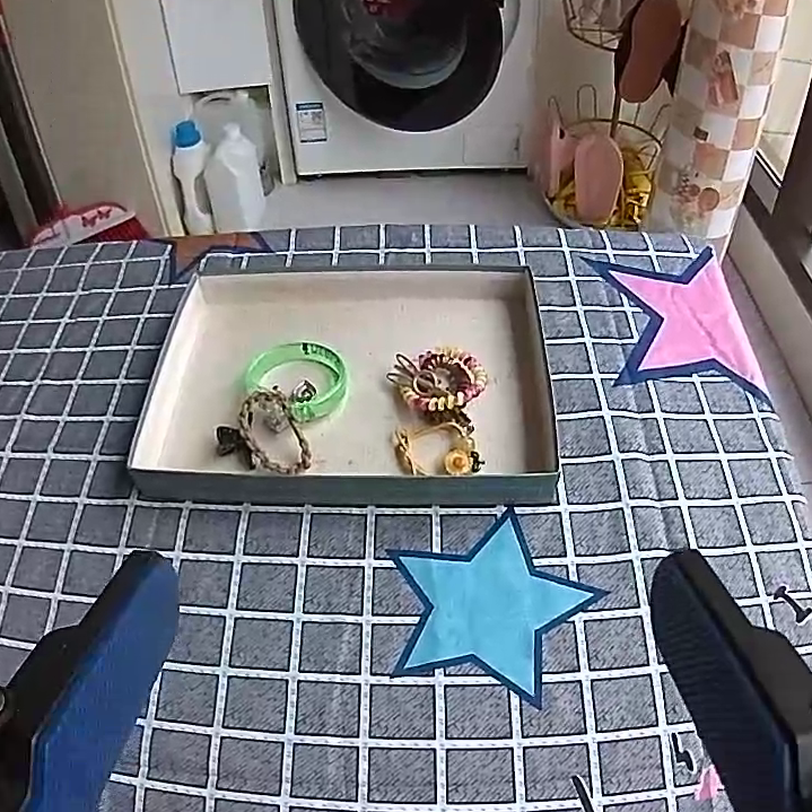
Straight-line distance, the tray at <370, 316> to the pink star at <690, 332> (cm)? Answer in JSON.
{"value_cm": 27.4}
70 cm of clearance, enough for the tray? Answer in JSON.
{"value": true}
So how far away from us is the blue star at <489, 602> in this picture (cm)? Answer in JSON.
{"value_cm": 41.1}
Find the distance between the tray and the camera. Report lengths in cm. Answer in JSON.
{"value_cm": 58.1}
